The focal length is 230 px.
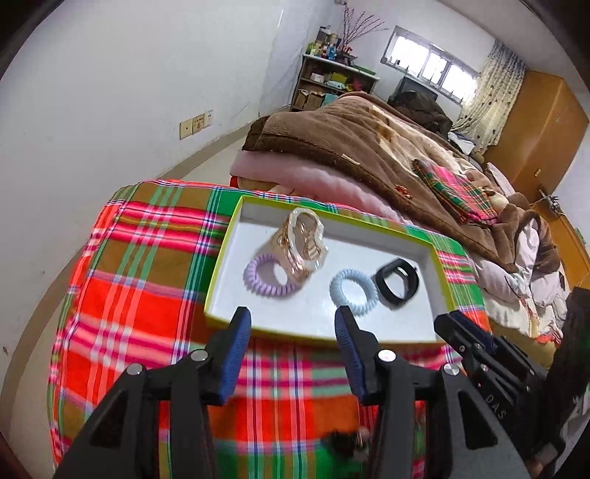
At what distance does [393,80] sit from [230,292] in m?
2.656

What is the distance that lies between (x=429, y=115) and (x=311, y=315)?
2.356m

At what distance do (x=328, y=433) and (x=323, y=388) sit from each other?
0.044m

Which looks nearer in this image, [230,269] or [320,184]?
[230,269]

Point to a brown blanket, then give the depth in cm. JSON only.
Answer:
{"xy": [350, 147], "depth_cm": 46.1}

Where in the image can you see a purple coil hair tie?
(254, 276)

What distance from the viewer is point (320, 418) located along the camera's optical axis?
15.8 cm

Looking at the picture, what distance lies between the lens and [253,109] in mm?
1386

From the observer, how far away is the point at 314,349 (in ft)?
0.648

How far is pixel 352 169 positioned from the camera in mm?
414

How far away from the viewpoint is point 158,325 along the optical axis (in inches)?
6.79

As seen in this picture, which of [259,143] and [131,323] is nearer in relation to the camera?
[131,323]

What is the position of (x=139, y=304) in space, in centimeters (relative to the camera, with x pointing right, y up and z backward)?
(-14.4, -4.8, -17.7)

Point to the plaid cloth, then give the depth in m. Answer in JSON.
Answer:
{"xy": [148, 295], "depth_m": 0.186}

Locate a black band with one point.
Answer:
(398, 282)

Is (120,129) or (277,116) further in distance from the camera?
(120,129)

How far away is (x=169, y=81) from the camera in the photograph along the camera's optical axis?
620 mm

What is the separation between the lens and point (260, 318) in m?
0.205

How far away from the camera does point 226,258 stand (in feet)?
0.773

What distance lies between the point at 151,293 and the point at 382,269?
0.831 feet

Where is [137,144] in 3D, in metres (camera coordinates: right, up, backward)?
(-0.613, 0.433, -0.672)

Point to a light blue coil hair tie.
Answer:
(354, 291)
